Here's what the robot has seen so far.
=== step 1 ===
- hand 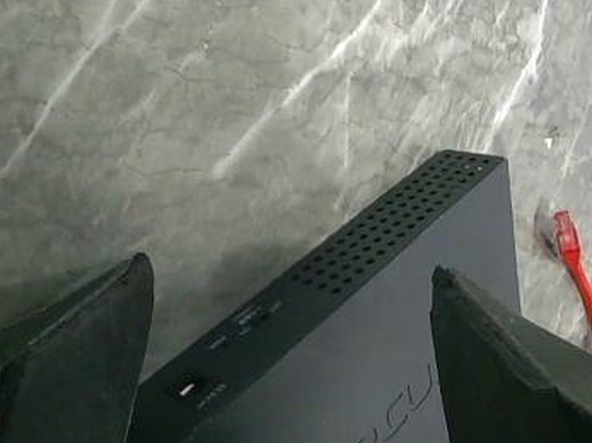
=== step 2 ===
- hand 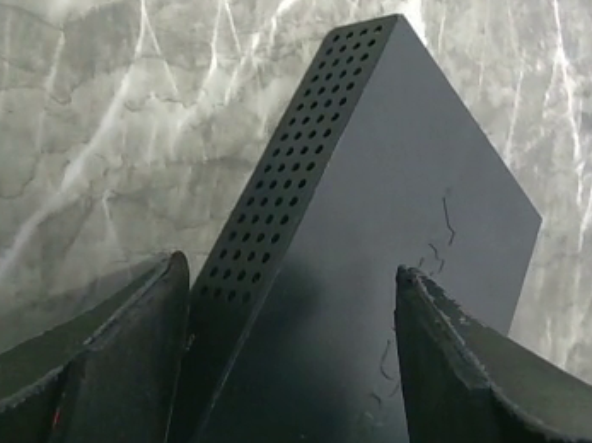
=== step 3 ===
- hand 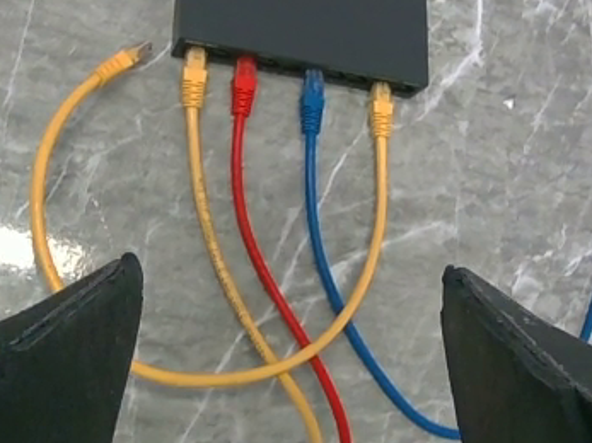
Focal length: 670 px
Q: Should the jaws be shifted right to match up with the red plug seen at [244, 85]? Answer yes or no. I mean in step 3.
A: No.
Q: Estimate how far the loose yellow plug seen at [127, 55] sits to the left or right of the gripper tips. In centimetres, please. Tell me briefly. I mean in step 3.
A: Roughly 9.8 centimeters to the left.
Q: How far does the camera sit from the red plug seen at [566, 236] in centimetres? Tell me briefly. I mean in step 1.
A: About 30.1 centimeters.
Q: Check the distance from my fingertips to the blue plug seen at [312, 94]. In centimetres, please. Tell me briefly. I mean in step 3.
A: Looks like 26.0 centimeters.
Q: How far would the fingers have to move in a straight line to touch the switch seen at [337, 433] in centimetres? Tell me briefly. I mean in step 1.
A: The fingertips are 5.2 centimeters from the switch seen at [337, 433].
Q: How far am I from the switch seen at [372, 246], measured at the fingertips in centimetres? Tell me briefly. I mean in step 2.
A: Approximately 2.6 centimeters.
